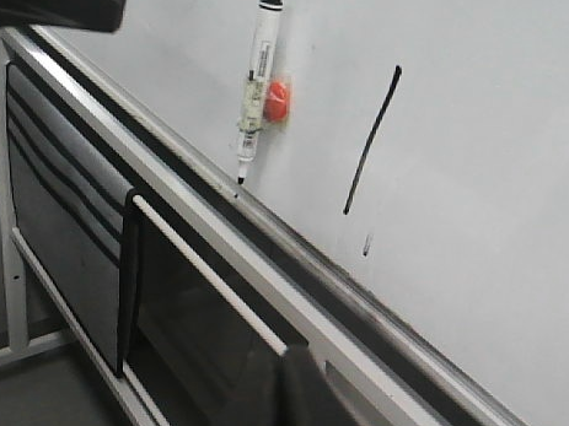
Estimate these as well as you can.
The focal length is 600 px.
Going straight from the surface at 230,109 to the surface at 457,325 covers 24.2 cm.
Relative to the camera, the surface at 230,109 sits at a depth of 47.3 cm.
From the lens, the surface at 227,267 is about 53.4 cm away.
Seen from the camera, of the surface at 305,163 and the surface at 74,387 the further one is the surface at 74,387.
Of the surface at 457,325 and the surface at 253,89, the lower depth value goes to the surface at 457,325.
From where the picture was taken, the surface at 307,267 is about 43.2 cm away.
